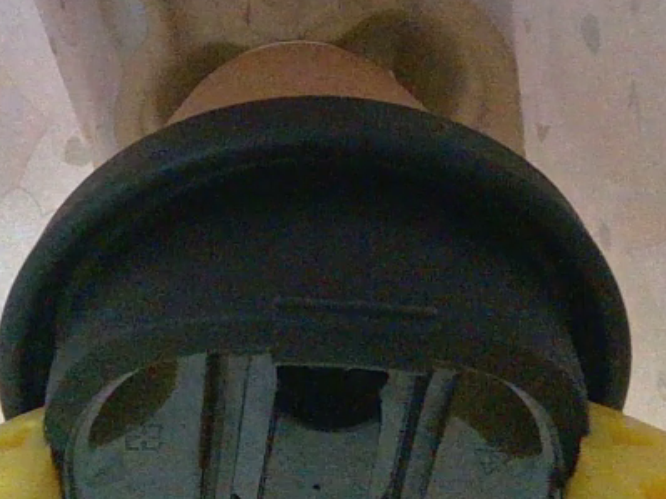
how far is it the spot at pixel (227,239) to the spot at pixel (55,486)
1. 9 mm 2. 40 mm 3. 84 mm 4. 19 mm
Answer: 2.
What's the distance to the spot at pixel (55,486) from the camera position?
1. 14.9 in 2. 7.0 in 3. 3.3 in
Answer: 3.
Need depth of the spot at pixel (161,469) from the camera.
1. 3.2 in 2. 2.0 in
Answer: 1.
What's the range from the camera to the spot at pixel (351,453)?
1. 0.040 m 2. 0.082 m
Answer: 2.
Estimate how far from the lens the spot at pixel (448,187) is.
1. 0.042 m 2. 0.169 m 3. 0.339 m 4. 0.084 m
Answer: 4.
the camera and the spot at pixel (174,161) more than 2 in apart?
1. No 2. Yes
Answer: 2.
